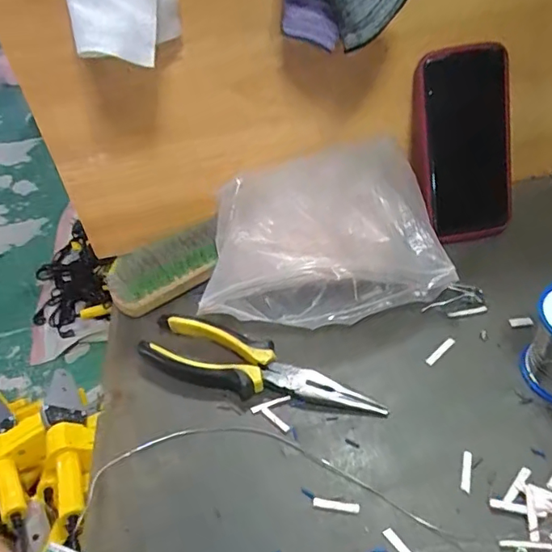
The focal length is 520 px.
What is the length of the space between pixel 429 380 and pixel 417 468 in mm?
75

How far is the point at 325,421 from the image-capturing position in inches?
14.59

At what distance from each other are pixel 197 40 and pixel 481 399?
0.353m

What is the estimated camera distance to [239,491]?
13.38 inches

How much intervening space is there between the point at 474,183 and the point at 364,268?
161mm

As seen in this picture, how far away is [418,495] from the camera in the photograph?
1.062 ft

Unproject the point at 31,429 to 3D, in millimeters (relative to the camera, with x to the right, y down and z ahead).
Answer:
(-378, 238, 807)

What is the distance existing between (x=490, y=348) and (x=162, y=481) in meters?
0.266

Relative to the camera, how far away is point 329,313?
17.09 inches

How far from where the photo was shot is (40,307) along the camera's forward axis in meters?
1.660

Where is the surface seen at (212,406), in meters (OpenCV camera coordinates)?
(-0.047, 0.099, 0.390)

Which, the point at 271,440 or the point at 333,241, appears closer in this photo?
the point at 271,440

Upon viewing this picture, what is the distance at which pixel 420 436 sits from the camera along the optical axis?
0.354 m

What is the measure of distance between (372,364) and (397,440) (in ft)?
0.225

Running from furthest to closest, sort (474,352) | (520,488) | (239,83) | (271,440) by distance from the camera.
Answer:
(239,83) → (474,352) → (271,440) → (520,488)

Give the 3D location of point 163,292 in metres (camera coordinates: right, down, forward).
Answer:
(-0.102, 0.015, 0.474)

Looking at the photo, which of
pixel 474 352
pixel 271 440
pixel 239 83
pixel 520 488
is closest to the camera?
pixel 520 488

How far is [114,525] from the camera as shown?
33.0 cm

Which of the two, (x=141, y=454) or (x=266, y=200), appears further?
(x=266, y=200)

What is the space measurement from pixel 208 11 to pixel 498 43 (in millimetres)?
254

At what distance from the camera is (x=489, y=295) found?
0.445 meters

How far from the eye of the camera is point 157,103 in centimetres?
44.9

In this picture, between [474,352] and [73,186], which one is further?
[73,186]
